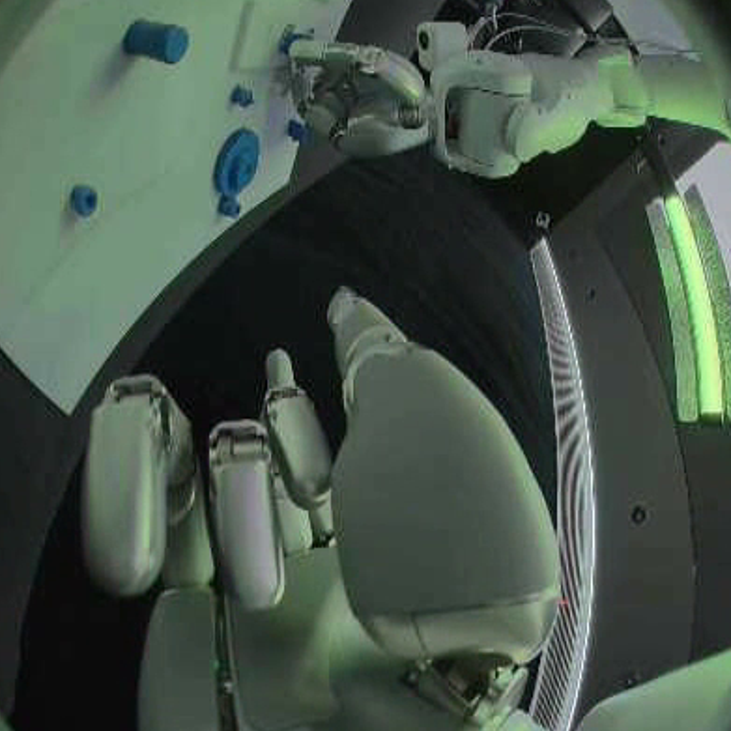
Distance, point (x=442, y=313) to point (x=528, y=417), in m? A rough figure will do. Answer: about 0.68 m
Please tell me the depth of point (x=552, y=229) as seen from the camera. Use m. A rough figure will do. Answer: about 2.15 m
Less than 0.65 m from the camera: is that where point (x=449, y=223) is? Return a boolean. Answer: false
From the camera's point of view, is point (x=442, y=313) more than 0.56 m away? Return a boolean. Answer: true
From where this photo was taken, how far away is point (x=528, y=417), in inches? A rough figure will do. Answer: about 47 in
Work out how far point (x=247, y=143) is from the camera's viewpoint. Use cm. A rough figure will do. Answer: about 20 cm
